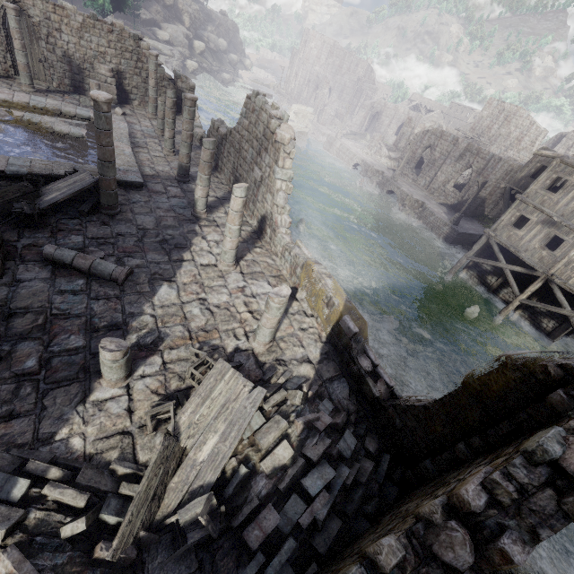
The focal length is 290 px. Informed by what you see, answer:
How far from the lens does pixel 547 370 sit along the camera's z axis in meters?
4.90

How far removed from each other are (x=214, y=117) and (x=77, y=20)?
73.6 feet

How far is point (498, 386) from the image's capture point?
550 centimetres

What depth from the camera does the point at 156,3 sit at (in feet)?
244

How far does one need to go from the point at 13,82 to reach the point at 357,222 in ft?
87.1

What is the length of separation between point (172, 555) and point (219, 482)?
50.0 inches

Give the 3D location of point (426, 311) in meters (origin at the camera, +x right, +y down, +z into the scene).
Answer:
(9.47, 1.67, 19.48)

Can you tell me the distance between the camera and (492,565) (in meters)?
3.42

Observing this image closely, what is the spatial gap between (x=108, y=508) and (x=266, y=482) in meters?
2.76

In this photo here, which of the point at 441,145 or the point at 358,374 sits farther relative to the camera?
the point at 441,145

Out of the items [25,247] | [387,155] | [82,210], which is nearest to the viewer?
[25,247]

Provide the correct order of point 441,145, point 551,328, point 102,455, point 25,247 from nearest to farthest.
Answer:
point 102,455, point 25,247, point 551,328, point 441,145

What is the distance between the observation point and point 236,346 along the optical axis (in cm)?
852

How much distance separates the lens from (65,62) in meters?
19.2

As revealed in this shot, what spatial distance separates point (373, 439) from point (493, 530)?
13.8 ft

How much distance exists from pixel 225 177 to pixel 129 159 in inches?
191

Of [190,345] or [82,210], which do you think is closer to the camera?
[190,345]

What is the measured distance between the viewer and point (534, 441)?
3.67m

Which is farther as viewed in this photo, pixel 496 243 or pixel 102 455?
pixel 496 243

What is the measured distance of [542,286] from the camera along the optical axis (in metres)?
20.4

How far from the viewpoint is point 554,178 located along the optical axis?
59.5 ft

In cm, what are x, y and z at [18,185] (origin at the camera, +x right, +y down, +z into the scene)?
(-905, -343, 967)

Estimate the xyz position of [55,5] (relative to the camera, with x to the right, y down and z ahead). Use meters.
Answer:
(-14.11, -17.11, 17.47)
